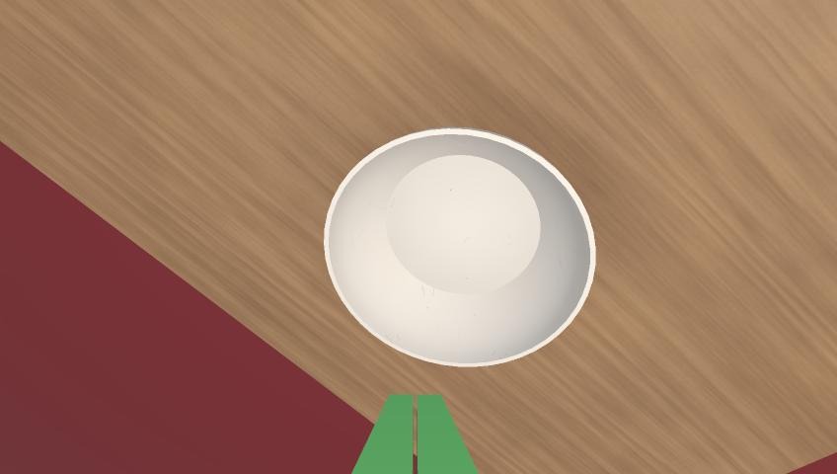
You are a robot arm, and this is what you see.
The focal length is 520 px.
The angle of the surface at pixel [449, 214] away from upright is 90°.
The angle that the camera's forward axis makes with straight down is 29°.
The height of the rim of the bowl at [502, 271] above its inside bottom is 2.4 cm.
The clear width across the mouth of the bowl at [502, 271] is 8.7 cm.
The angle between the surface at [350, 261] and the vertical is 28°.
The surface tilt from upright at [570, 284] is 24°.
